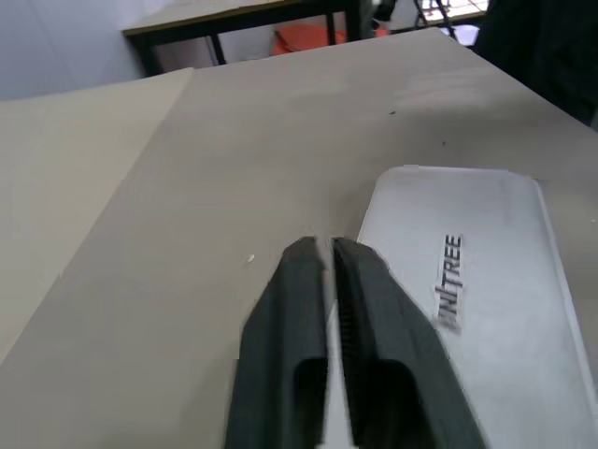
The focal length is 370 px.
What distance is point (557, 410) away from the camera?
4.72 inches

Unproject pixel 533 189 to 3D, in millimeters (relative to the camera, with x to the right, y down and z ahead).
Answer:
(138, -21, 214)

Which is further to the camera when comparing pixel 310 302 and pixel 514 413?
pixel 514 413

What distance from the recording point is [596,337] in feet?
0.465

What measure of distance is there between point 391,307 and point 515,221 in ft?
0.526

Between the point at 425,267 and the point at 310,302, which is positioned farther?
the point at 425,267

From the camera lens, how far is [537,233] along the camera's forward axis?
0.187m

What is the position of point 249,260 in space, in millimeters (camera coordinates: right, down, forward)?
(-29, 21, 223)

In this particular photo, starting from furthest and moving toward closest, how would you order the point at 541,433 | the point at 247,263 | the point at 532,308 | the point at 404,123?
the point at 404,123
the point at 247,263
the point at 532,308
the point at 541,433

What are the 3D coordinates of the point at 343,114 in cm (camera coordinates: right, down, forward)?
(4.6, -11.3, 37.4)

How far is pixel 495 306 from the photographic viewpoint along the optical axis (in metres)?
0.153

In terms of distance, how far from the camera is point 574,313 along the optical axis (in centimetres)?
14.8

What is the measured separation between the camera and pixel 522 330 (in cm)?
14.4

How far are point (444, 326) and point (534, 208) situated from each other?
0.343 ft

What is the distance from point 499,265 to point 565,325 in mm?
36

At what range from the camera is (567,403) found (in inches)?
4.78

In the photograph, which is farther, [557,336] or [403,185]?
[403,185]

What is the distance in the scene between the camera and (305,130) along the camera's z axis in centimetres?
35.7

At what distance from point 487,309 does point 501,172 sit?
0.369ft

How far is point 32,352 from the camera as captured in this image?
7.93 inches

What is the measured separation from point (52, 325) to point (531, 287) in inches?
10.01

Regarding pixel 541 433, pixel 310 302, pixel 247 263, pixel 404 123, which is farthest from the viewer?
pixel 404 123
